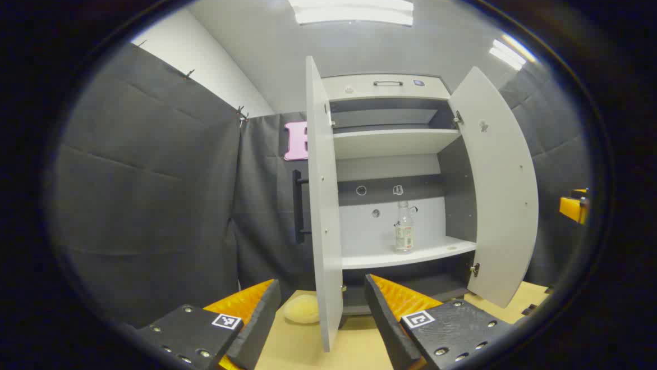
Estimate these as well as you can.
**distance camera the cabinet shelf at (410, 257)**
About 484mm from the camera.

**Can you tell me which is farther away, pixel (269, 273) or pixel (412, 222)?**
That's pixel (269, 273).

**In this picture, how far from the camera is pixel (350, 64)?**
Looks like 2097mm.

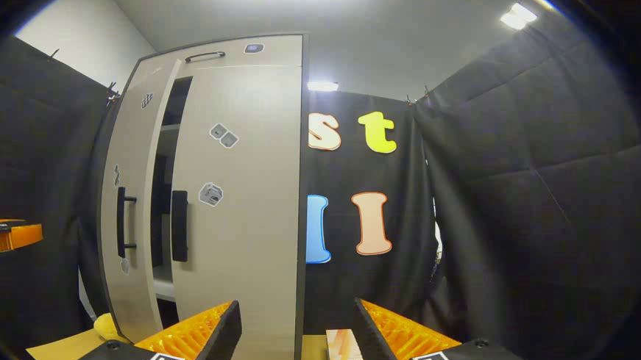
**distance camera pixel (464, 275)**
About 754mm from the camera.

**Can you tell me which is farther away, pixel (206, 105) or pixel (407, 122)?**
That's pixel (407, 122).

**In this picture, how far from the camera is pixel (228, 76)?**
Looks like 516mm.

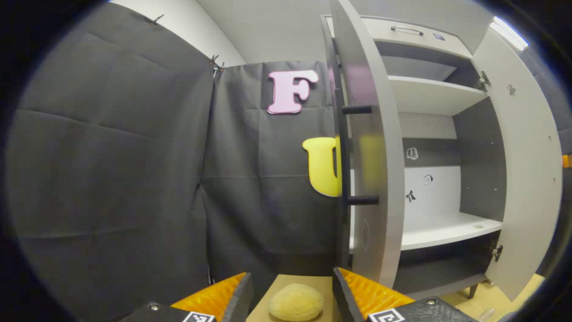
**distance camera pixel (248, 218)**
About 882mm from the camera.

**Can you tell me which is farther away, the white cabinet at (435, 230) or pixel (193, 266)?**
That's pixel (193, 266).

**In this picture, how far from the camera is pixel (431, 245)?**
Looks like 295mm.

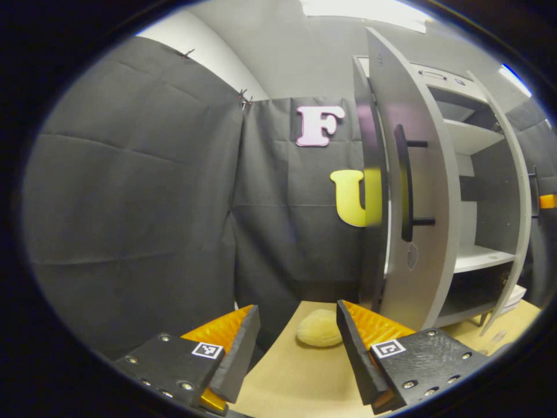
**distance camera pixel (206, 193)**
About 802mm from the camera.

**Can you tell me which is farther away, pixel (254, 76) or pixel (347, 204)?**
That's pixel (254, 76).

**In this picture, how far from the camera is pixel (309, 274)?**
Looks like 891mm.

